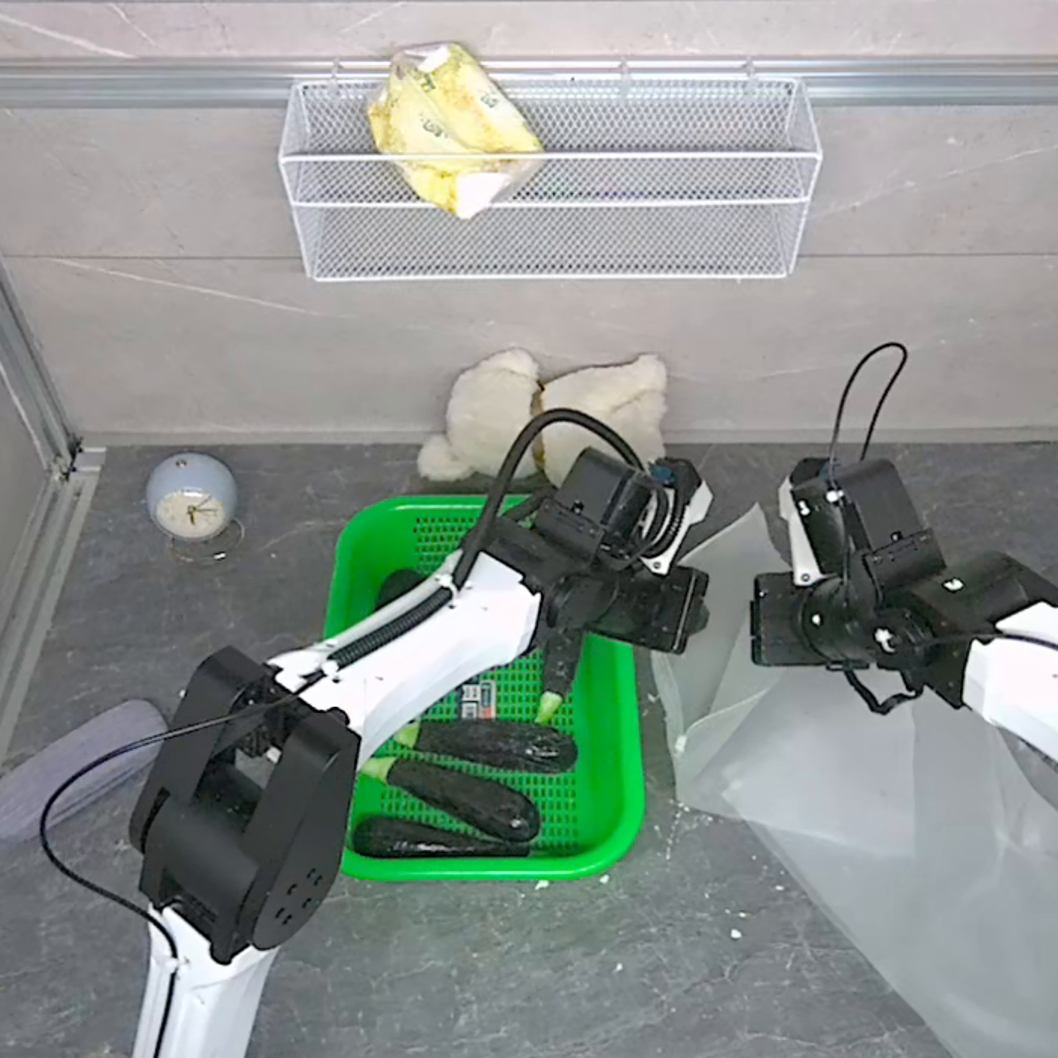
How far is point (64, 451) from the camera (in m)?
1.248
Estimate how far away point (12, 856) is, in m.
0.923
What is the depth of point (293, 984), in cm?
86.1
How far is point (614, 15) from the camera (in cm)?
90.2
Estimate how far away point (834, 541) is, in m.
0.678
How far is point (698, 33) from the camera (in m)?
0.921
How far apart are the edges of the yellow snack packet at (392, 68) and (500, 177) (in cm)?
12.2
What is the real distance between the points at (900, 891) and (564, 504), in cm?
44.9
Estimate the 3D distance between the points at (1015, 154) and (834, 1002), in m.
0.757
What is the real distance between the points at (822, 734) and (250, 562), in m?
0.587
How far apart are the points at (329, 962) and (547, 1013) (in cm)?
17.7
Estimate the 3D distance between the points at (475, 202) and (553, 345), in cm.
30.3
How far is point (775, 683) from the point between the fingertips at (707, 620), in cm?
9.8
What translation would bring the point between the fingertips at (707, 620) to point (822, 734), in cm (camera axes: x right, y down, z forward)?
11.0, 10.6, 5.5
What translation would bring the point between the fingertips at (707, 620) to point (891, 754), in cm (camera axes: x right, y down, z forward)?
17.0, 12.2, 5.1
